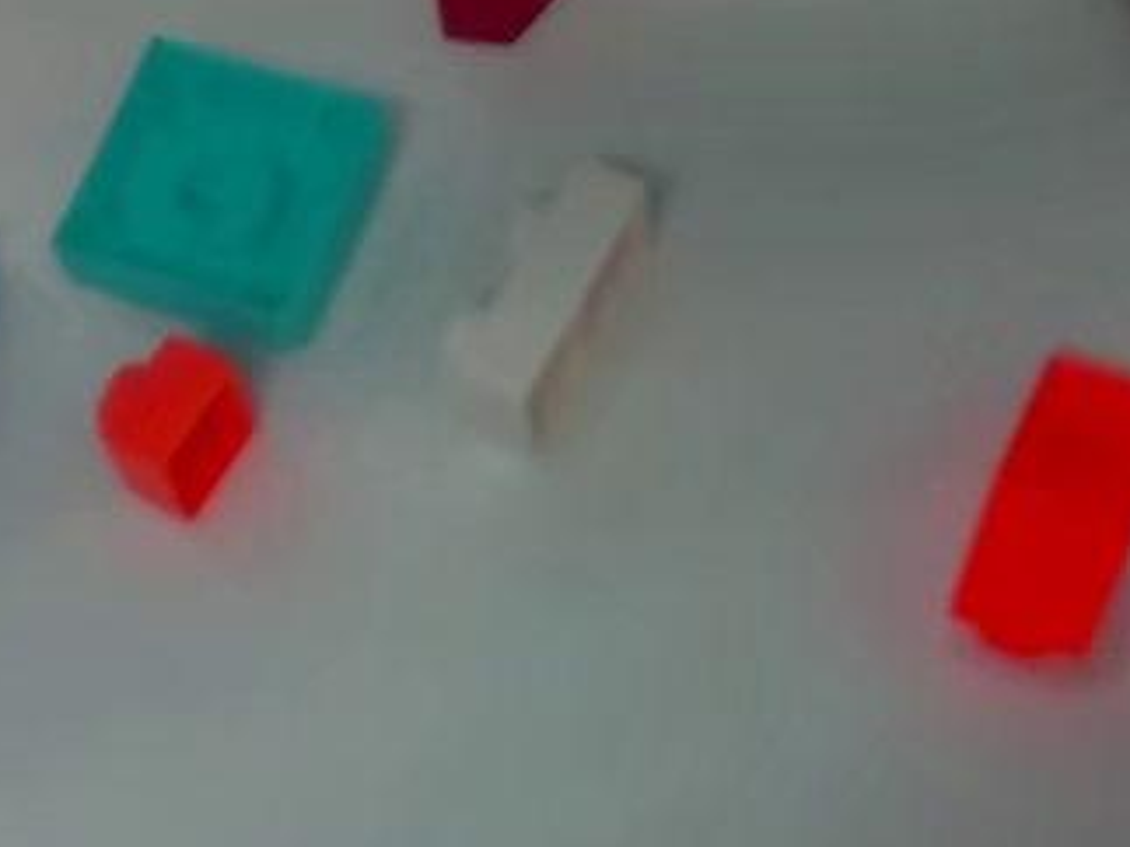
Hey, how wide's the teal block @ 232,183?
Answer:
Approximately 3.3 cm
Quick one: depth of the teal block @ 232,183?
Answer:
Approximately 26.4 cm
